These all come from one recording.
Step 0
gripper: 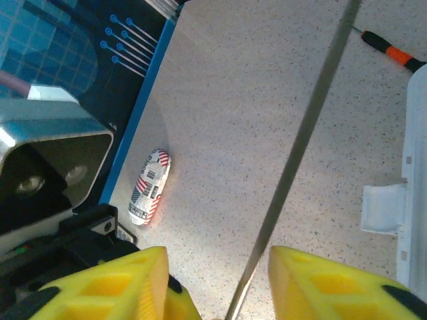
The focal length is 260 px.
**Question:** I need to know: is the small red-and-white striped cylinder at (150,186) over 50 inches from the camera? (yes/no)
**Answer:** no

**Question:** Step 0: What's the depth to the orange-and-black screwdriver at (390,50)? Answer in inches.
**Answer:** The orange-and-black screwdriver at (390,50) has a depth from the camera of 12.5 inches.

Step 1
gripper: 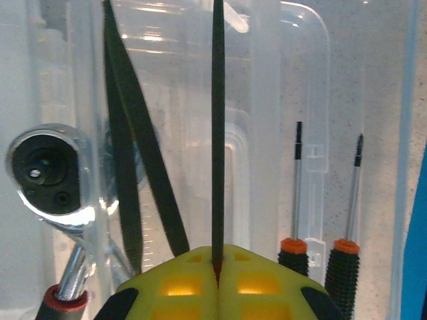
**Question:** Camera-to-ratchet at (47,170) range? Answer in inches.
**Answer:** Looking through the camera, the ratchet at (47,170) is about 3.5 inches away.

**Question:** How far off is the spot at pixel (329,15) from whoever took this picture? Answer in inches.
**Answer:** The spot at pixel (329,15) has a depth from the camera of 9.5 inches.

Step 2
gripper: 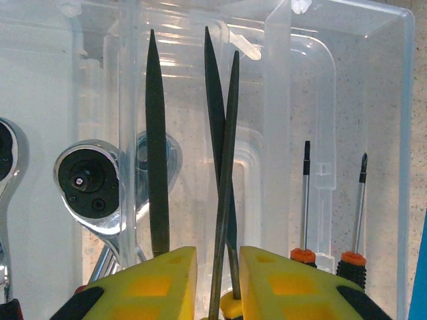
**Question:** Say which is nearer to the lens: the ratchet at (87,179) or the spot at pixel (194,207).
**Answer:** Depth-wise, of the ratchet at (87,179) and the spot at pixel (194,207), the nearer is the ratchet at (87,179).

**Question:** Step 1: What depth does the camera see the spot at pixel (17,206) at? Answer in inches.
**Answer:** The z-distance from the camera to the spot at pixel (17,206) is 6.9 inches.

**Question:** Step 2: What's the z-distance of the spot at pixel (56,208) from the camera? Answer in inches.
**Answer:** The estimated depth of the spot at pixel (56,208) from the camera is 7.6 inches.

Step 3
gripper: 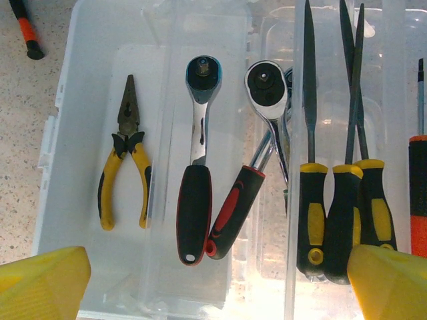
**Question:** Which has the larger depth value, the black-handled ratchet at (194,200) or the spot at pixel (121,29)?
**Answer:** Ranking the black-handled ratchet at (194,200) and the spot at pixel (121,29) by depth, the farther comes out as the spot at pixel (121,29).

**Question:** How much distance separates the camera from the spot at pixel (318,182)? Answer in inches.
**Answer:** Measured from the camera, the spot at pixel (318,182) is 5.7 inches away.

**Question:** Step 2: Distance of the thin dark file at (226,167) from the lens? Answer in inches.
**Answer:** The thin dark file at (226,167) lies at roughly 4.2 inches from the camera.

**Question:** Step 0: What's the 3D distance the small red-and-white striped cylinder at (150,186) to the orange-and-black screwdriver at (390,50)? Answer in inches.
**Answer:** The vector from the small red-and-white striped cylinder at (150,186) to the orange-and-black screwdriver at (390,50) has a length of 17.7 inches.

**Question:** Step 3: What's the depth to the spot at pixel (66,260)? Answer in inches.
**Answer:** Seen from the camera, the spot at pixel (66,260) lies at a depth of 3.2 inches.

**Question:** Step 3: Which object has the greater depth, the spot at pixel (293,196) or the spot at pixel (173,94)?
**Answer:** Of the two, the spot at pixel (293,196) and the spot at pixel (173,94), the farther is the spot at pixel (173,94).

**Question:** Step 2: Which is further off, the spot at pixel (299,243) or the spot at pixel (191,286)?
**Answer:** Ranking the spot at pixel (299,243) and the spot at pixel (191,286) by depth, the farther comes out as the spot at pixel (299,243).

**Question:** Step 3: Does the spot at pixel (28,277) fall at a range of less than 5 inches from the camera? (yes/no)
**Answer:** yes

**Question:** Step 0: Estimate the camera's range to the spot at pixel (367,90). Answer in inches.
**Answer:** Along the camera's viewing axis, the spot at pixel (367,90) is 13.0 inches out.

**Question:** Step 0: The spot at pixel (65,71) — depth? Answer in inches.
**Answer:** The photo places the spot at pixel (65,71) at a depth of 24.5 inches.

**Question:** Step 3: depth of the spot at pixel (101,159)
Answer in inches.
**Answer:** The camera is separated from the spot at pixel (101,159) by 10.8 inches.

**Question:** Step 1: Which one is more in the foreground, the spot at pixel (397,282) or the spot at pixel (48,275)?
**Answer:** Of the spot at pixel (397,282) and the spot at pixel (48,275), nearest the camera position is the spot at pixel (48,275).

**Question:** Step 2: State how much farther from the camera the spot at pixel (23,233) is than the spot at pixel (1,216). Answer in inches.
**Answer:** Along the optical axis, the spot at pixel (23,233) is offset behind the spot at pixel (1,216) by 2.9 inches.

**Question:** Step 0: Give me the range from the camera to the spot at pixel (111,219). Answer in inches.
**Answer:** The spot at pixel (111,219) appears at a camera distance of 6.4 inches.

